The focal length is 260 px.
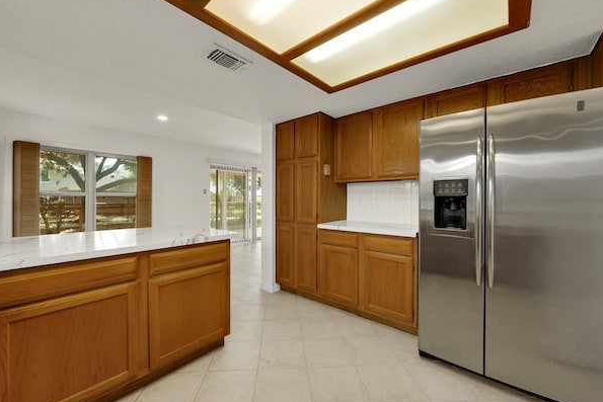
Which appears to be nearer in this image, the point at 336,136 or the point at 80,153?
the point at 336,136

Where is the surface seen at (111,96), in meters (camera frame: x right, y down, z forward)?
(-2.22, -1.22, 2.99)

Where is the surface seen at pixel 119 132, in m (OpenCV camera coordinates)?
(-3.21, -1.21, 4.48)

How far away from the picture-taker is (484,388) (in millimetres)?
1662

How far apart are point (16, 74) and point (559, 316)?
4695 millimetres

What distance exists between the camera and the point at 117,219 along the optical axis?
4.68m

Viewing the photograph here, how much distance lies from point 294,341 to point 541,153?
85.4 inches

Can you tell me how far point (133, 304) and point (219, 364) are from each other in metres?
0.78

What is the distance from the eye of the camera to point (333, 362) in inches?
75.1

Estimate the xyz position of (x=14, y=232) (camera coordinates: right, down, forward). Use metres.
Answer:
(-3.96, 0.43, 3.49)

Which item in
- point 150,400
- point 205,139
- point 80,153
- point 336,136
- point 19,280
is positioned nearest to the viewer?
point 19,280

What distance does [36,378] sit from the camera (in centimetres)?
121

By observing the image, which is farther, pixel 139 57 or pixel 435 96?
pixel 435 96

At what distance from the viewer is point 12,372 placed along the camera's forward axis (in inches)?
45.0

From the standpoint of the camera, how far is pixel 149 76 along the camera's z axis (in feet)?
6.93

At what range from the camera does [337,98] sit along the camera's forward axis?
103 inches

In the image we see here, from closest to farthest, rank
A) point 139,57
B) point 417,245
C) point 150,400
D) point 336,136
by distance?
1. point 150,400
2. point 139,57
3. point 417,245
4. point 336,136

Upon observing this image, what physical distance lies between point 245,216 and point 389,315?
4.89 meters

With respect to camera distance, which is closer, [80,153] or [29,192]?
[29,192]

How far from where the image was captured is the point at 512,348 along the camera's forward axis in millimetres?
1582

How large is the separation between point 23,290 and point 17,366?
13.7 inches

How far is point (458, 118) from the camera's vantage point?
1.79 meters

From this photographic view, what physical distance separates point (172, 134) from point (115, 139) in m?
0.93
